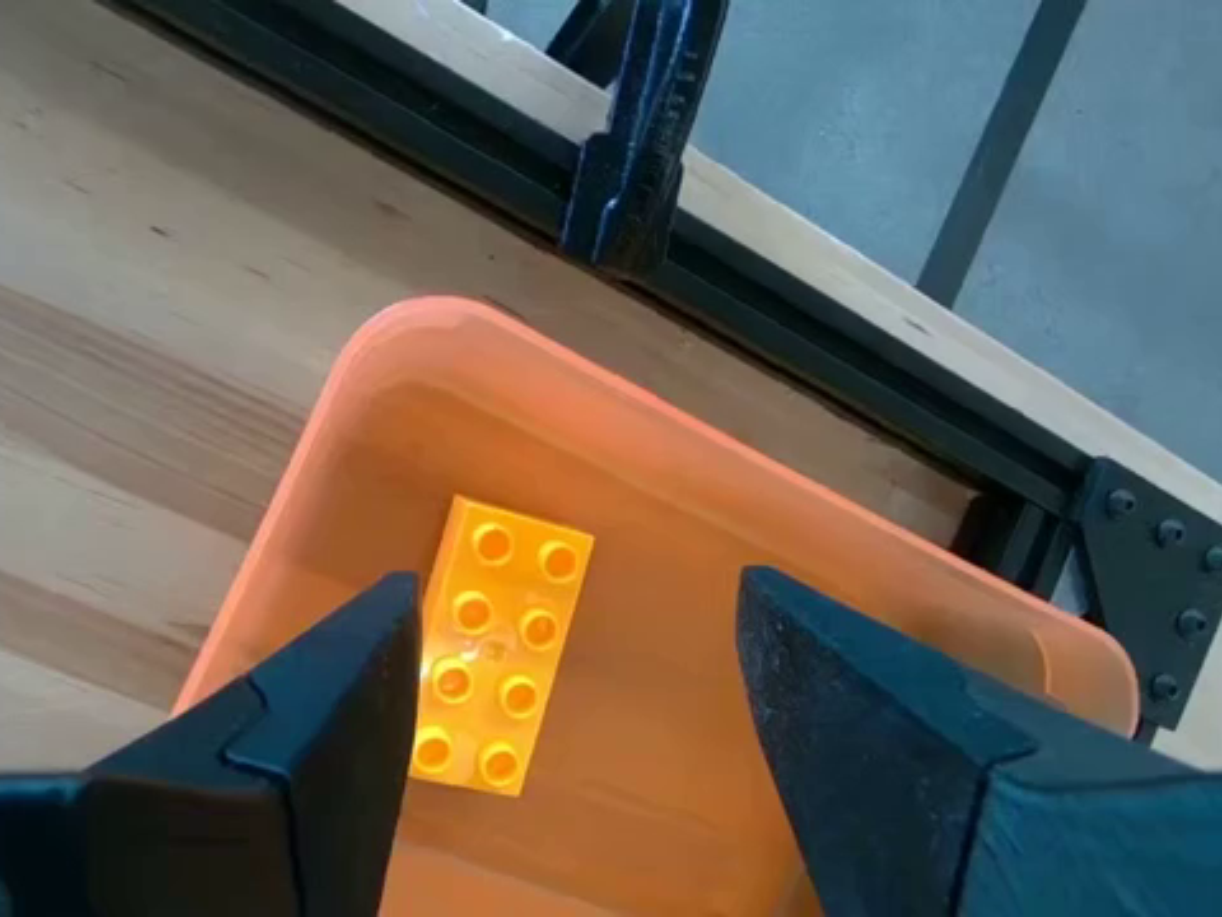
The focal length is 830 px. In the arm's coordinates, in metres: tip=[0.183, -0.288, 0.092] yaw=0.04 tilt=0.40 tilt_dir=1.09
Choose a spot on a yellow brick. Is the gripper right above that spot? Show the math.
Yellow brick: pixel (500, 645)
Where the gripper would land: (485, 535)
Error right in the picture ≈ 0.004 m
Error up in the picture ≈ -0.026 m
Picture right, in the arm's axes = (cos(yaw), sin(yaw)) = (cos(0.04), sin(0.04)) = (0.999, 0.040)
Picture up, in the arm's axes = (-sin(yaw), cos(yaw)) = (-0.040, 0.999)
Move = error right · picture right + error up · picture up = 0.004 · (0.999, 0.040) + (-0.026) · (-0.040, 0.999) = (0.005, -0.026) m
Goal = tip + move = (0.183, -0.288) + (0.005, -0.026) = (0.188, -0.314) m
Length of the move = √(0.005² + (-0.026)²) = 0.026 m
Lined up (within 0.02 m)? 0.026 ≥ 0.02, so no
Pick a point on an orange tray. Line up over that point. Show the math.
Orange tray: pixel (698, 513)
Where the gripper would land: (485, 535)
Error right in the picture ≈ 0.062 m
Error up in the picture ≈ 0.002 m
Picture right, in the arm's axes = (cos(yaw), sin(yaw)) = (cos(0.04), sin(0.04)) = (0.999, 0.040)
Picture up, in the arm's axes = (-sin(yaw), cos(yaw)) = (-0.040, 0.999)
Move = error right · picture right + error up · picture up = 0.062 · (0.999, 0.040) + 0.002 · (-0.040, 0.999) = (0.062, 0.004) m
Goal = tip + move = (0.183, -0.288) + (0.062, 0.004) = (0.245, -0.284) m
Length of the move = √(0.062² + 0.004²) = 0.062 m
Lined up before the move (within 0.02 m)? 0.062 ≥ 0.02, so no
